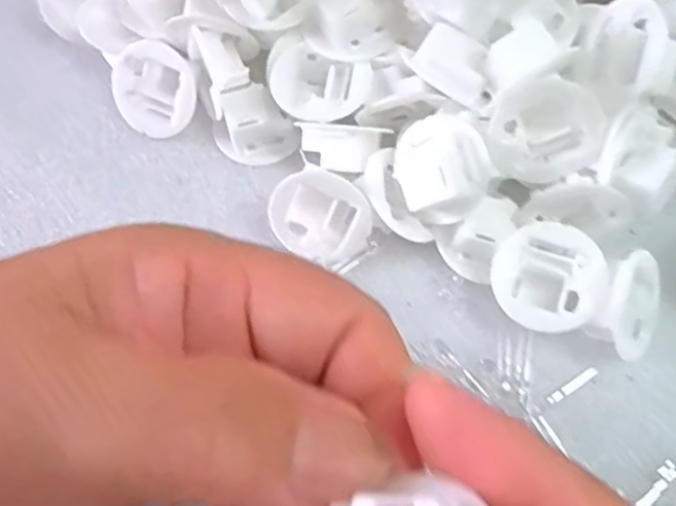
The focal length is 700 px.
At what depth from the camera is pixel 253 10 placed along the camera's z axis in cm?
23.1

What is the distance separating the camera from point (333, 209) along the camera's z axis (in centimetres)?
22.5

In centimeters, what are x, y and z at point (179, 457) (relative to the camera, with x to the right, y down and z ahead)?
(-2.4, 3.0, 10.4)

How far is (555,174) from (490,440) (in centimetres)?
12.9

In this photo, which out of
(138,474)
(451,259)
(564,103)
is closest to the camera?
(138,474)

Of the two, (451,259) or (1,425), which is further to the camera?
(451,259)

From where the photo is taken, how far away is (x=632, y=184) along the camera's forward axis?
20.7 cm

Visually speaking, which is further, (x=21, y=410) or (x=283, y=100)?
(x=283, y=100)

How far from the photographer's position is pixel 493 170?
0.21 metres

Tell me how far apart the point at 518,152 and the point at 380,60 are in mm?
55

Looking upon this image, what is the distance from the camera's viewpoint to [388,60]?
230 millimetres

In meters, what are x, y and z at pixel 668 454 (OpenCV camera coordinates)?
(0.097, 0.059, 0.205)

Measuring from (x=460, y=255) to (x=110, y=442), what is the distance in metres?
0.14

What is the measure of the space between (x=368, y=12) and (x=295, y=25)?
0.99 inches

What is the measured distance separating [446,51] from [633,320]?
0.10 m

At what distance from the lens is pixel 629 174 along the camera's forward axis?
207mm

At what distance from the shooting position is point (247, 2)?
0.750 ft

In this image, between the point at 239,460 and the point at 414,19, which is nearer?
the point at 239,460

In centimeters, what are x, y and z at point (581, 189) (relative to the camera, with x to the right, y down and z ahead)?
(7.4, -1.9, 21.1)

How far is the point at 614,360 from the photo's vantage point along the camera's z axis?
0.22 meters

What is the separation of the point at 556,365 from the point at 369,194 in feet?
0.26

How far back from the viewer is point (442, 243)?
0.23 m

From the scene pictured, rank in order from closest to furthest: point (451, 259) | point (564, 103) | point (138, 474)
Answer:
point (138, 474) → point (564, 103) → point (451, 259)
